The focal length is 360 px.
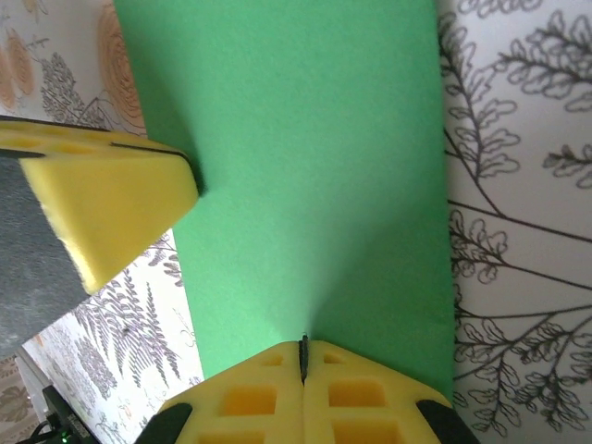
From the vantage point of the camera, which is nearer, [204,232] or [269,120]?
[269,120]

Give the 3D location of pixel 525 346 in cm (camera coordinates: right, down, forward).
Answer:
(4.0, 2.2, 6.3)

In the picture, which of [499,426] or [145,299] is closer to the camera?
[499,426]

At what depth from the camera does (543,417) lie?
0.065 m

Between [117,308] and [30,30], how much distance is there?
0.138m

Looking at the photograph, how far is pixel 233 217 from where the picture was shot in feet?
0.337

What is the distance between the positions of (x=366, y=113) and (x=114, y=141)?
7.9 centimetres

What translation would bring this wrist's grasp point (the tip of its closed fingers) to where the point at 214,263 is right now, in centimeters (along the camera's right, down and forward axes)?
(-2.8, -2.2, 2.3)

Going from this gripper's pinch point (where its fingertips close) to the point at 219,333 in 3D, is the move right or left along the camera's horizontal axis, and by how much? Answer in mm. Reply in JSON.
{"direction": "left", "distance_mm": 29}

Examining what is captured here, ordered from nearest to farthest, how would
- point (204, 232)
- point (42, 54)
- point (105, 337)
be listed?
point (204, 232)
point (42, 54)
point (105, 337)

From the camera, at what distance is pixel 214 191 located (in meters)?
0.105

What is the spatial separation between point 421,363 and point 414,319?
0.010m

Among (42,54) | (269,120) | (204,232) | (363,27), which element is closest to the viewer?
(363,27)

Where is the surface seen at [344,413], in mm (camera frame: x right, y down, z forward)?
(8, 32, 60)

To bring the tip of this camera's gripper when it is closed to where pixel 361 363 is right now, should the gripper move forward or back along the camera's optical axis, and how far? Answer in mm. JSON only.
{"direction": "back", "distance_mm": 17}

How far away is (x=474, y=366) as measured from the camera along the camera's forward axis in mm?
70

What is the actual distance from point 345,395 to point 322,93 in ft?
0.199

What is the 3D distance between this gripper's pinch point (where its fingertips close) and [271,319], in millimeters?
16

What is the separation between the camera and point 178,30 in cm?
9.5

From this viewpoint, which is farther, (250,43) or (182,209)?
(182,209)

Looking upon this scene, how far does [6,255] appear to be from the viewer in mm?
81

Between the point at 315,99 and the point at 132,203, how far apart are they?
5.3 cm

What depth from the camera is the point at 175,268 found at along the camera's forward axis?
13.7 cm

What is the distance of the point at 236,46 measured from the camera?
0.273 ft

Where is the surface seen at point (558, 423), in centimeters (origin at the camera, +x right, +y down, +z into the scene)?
(4.6, 3.6, 6.3)

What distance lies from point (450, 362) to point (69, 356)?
346 mm

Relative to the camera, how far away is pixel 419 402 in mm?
62
